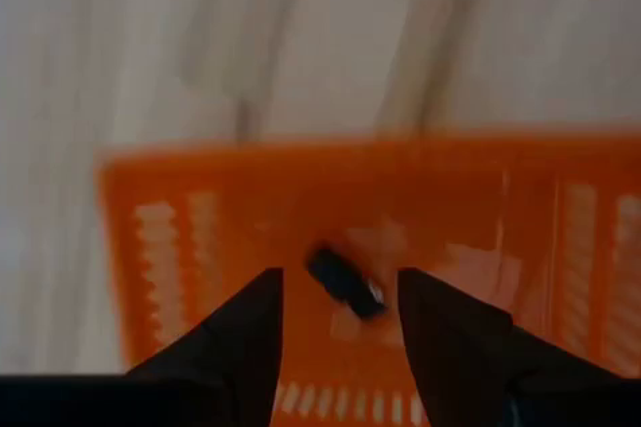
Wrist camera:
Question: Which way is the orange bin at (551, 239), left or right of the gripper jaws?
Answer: right

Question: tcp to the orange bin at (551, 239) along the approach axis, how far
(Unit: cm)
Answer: 4.4 centimeters

